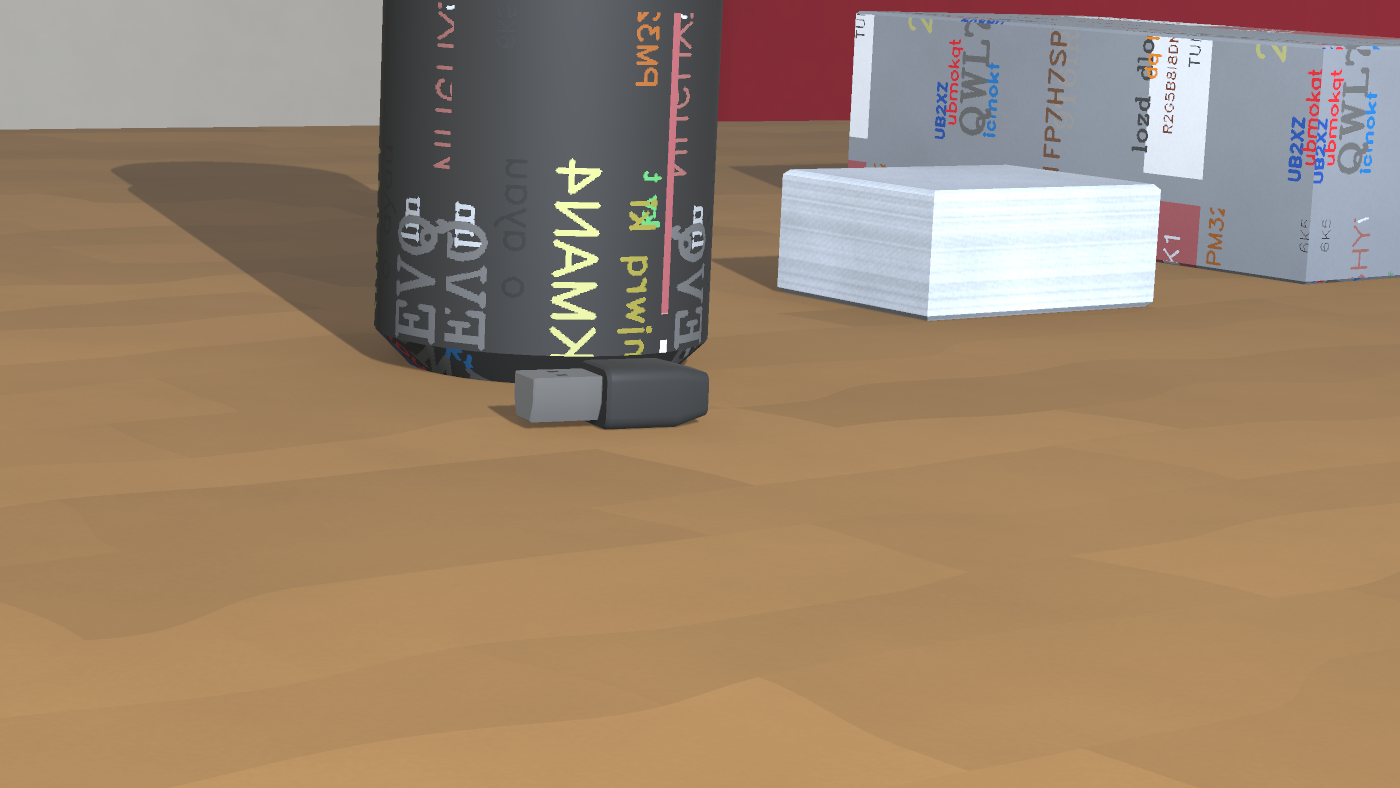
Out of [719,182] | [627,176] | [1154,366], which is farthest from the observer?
[719,182]

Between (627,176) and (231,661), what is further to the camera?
(627,176)

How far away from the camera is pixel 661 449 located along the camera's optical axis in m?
0.45

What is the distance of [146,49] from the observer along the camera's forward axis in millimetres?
3676

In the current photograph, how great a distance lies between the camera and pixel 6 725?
11.08 inches

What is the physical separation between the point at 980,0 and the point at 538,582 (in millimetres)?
3657

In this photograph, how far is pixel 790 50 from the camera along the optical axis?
4.22 meters

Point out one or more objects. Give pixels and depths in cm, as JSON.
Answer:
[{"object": "block", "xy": [967, 240], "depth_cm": 61.0}]

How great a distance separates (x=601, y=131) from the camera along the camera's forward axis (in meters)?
0.49

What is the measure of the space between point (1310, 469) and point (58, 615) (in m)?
0.21

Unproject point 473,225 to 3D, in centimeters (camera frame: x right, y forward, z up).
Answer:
(-3.9, 49.3, 2.9)

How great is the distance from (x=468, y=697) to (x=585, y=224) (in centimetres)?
20.3

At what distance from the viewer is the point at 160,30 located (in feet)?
12.09

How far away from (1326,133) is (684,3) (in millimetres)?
257

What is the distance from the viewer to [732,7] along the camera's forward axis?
14.136 ft

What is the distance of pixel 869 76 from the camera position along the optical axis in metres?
0.81

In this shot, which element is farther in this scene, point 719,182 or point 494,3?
point 719,182

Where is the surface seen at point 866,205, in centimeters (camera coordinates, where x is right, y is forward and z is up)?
(3.6, 61.9, 4.1)
